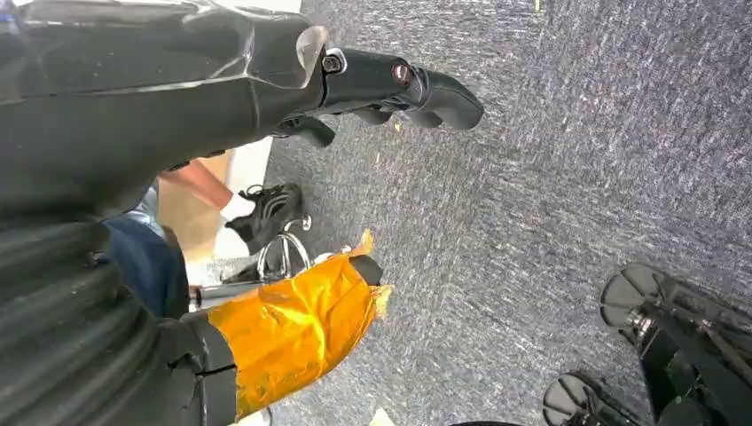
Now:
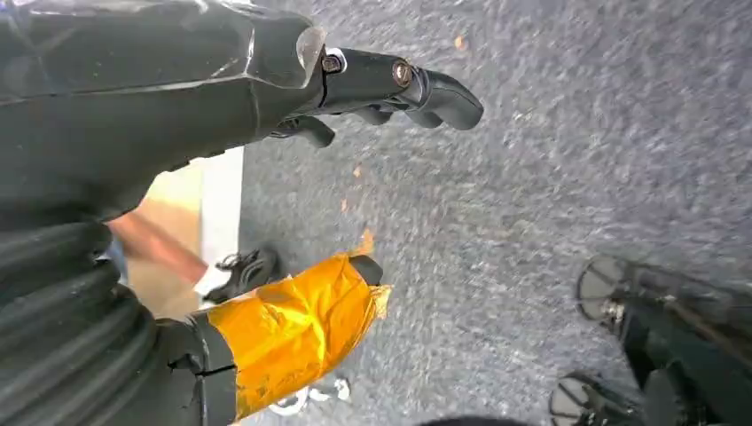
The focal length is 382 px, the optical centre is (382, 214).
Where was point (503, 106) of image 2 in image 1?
[570, 84]
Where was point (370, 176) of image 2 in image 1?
[409, 134]
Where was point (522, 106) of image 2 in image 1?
[592, 89]
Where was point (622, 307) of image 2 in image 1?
[649, 321]
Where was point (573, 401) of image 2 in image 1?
[570, 398]
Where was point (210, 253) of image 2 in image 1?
[236, 182]
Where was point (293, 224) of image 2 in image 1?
[322, 167]
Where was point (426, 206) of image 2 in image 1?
[463, 176]
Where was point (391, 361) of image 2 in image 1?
[395, 321]
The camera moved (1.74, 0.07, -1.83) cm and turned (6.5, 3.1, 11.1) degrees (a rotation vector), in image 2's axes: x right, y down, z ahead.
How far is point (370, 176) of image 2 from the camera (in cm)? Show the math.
Same point in image 1: (409, 134)
Lens distortion: small
With the camera's turn undone = (409, 134) rotated by (-6.5, -3.1, -11.1) degrees = (377, 177)
Parallax in x = 377 - 370 = 7 px, too small to triangulate
Estimated depth ≈ 81.9 cm
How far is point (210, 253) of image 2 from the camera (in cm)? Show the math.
Same point in image 1: (236, 182)
Lens distortion: small
With the camera's turn undone = (236, 182) rotated by (-6.5, -3.1, -11.1) degrees = (212, 256)
Parallax in y = 256 - 253 = 3 px, too small to triangulate
Estimated depth ≈ 124.2 cm
